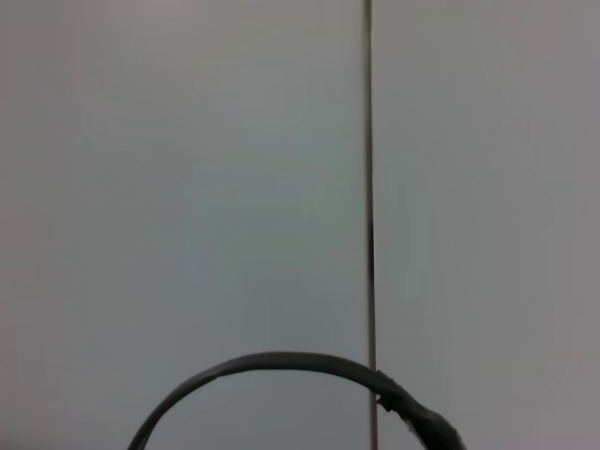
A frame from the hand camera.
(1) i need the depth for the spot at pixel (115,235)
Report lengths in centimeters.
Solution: The depth is 49.5cm.
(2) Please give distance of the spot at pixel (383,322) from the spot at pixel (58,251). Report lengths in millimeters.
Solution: Somewhere around 296mm.
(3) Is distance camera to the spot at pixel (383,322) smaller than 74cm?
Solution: Yep
